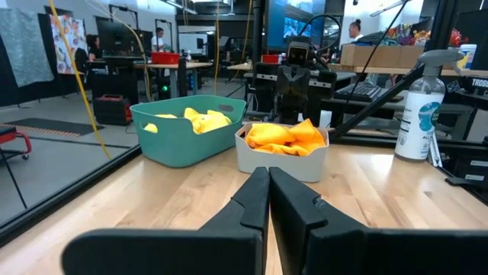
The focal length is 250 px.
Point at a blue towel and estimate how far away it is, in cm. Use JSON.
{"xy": [19, 21], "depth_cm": 415.5}
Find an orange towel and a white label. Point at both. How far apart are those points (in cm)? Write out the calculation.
Orange towel: at (273, 138), depth ~ 53.5 cm
White label: at (421, 113), depth ~ 58.2 cm
Difference across the image ~ 36.3 cm
Depth difference = 58.2 - 53.5 = 4.7 cm
Straight-line distance = sqrt(difference across the image**2 + depth difference**2) = sqrt(36.3**2 + 4.7**2) = 36.6 cm
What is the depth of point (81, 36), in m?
4.547
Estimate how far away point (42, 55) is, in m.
4.574
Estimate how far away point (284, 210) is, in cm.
8.2
